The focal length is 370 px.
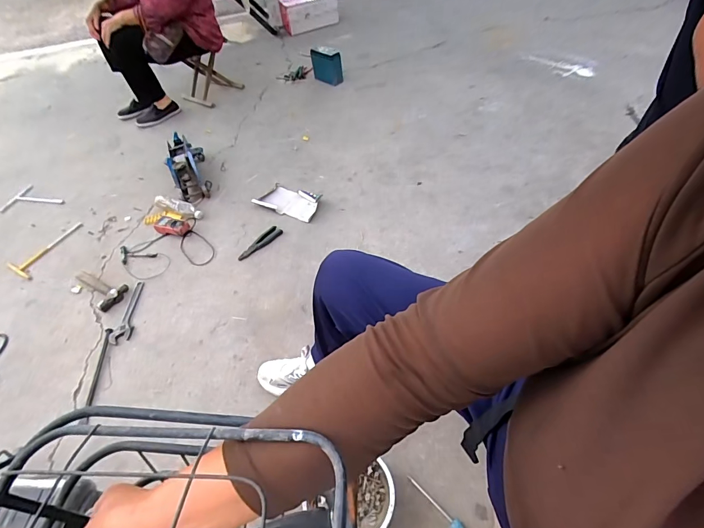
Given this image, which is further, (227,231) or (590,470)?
(227,231)

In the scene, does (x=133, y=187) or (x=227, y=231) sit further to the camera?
(x=133, y=187)

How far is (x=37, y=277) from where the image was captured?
1.268 metres

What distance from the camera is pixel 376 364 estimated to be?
0.278 metres

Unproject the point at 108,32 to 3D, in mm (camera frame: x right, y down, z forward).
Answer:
(-936, -892, 1409)

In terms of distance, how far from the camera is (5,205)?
1.498 meters

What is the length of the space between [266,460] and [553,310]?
0.228 meters

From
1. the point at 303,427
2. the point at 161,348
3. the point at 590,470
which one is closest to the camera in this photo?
the point at 590,470

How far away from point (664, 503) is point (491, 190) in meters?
1.361

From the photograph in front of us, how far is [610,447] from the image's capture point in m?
0.179

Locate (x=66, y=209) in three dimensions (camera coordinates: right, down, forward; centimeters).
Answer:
(-113.5, -21.5, 145.4)

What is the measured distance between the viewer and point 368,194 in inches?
55.63

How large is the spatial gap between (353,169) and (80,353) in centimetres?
112.8

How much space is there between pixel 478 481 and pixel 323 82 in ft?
5.929

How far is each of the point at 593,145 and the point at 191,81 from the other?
179.8 cm

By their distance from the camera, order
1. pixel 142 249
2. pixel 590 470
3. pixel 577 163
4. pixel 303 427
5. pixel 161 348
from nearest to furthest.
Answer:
pixel 590 470 → pixel 303 427 → pixel 161 348 → pixel 142 249 → pixel 577 163

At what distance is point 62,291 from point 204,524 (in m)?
1.286

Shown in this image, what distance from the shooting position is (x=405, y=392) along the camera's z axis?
269 mm

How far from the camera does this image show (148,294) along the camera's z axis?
1193 mm

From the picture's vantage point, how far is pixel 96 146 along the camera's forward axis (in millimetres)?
1688

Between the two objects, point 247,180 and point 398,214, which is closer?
point 398,214

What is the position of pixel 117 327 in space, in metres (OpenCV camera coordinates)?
(-0.715, 0.193, 1.116)

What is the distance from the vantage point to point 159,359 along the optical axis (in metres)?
1.048
